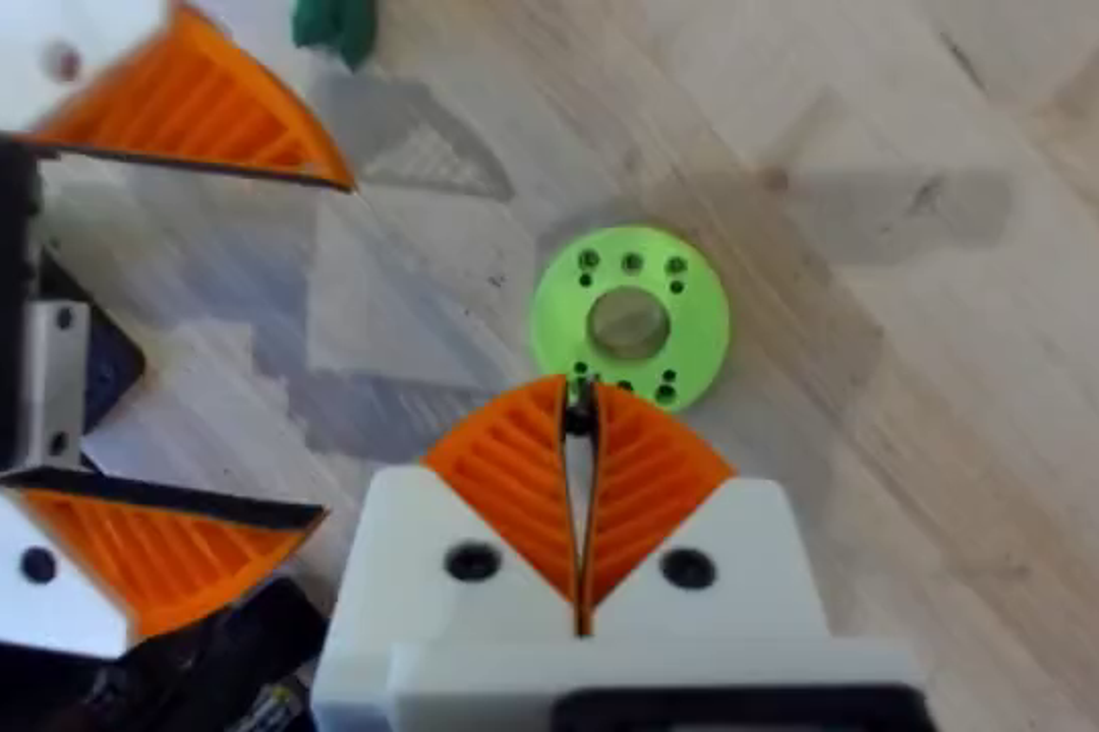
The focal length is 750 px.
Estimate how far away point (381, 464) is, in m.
0.389
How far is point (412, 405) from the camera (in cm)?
37.8
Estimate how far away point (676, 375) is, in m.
0.334
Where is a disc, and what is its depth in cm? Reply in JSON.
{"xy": [633, 316], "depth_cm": 34.9}
